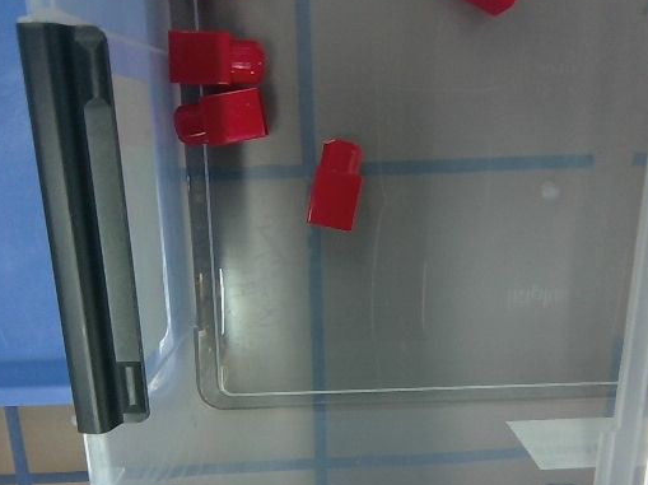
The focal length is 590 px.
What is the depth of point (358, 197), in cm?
42.3
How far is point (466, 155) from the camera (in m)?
0.419
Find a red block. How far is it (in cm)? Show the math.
Pixel: (338, 182)
Edges: (328, 227), (346, 141)
Size in the image = sqrt((346 - 328)**2 + (227 - 141)**2) = 88 px
Actual size ~ 5.8 cm
Distance from the camera = focal length * actual size / size in the image = 590 * 5.8 / 88 = 38.9 cm
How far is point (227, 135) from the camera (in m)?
0.370
